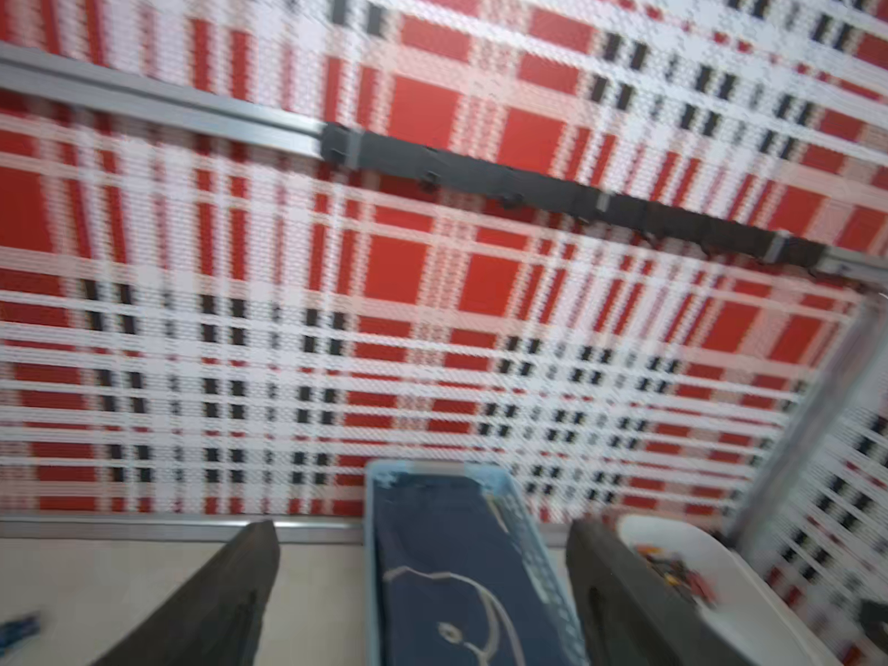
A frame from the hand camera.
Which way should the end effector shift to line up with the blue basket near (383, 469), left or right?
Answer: left
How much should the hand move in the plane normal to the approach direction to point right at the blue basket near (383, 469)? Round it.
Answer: 5cm left, 31cm down
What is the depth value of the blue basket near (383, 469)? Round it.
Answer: ~52cm
